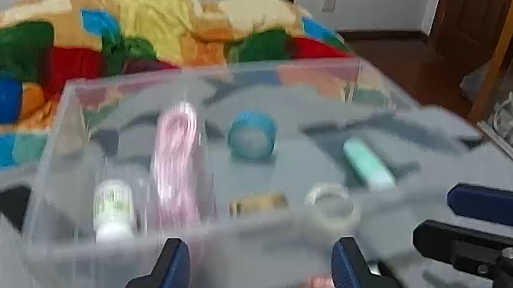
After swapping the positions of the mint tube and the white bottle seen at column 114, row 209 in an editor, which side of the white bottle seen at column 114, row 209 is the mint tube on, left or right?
left

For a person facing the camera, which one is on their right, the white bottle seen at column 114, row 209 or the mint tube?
the white bottle

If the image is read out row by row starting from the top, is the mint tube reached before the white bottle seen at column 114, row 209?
yes

